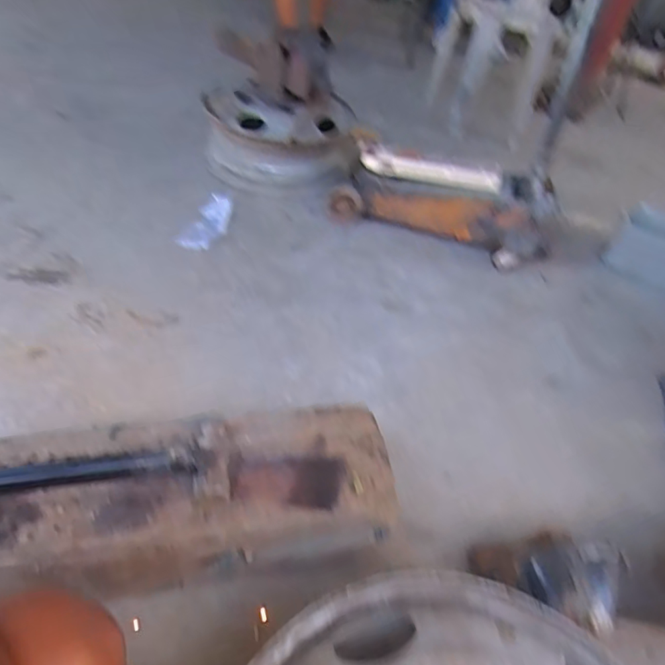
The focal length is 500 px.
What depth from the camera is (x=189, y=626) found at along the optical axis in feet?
1.964

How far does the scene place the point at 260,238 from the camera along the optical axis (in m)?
1.172

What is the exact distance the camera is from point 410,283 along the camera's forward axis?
117.6cm

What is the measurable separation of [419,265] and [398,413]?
17.70 inches

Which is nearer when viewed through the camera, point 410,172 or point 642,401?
point 642,401

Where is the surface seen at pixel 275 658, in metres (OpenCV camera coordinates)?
(-0.050, 0.287, 0.443)

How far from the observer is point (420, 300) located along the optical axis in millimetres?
1138

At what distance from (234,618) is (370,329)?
0.574 meters

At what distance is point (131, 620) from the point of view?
1.921ft

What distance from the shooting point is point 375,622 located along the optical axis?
0.473 meters

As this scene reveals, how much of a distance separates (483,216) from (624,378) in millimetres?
488

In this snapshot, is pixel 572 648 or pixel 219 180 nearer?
pixel 572 648

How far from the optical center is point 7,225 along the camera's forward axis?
3.670 feet

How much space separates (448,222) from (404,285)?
0.228m

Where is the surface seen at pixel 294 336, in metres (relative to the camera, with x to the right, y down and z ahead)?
(-0.073, 0.008, 0.968)

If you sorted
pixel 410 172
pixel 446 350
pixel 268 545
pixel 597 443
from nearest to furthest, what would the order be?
pixel 268 545
pixel 597 443
pixel 446 350
pixel 410 172

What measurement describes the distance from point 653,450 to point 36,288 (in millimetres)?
1176

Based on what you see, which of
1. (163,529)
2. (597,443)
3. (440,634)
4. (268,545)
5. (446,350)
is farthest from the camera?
(446,350)

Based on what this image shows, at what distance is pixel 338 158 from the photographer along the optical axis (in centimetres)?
138.7

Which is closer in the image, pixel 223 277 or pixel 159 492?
pixel 159 492

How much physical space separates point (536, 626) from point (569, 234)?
1.135 m

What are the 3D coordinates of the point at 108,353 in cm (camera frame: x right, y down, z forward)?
(-40.1, 3.7, 90.2)

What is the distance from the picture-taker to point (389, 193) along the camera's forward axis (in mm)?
1275
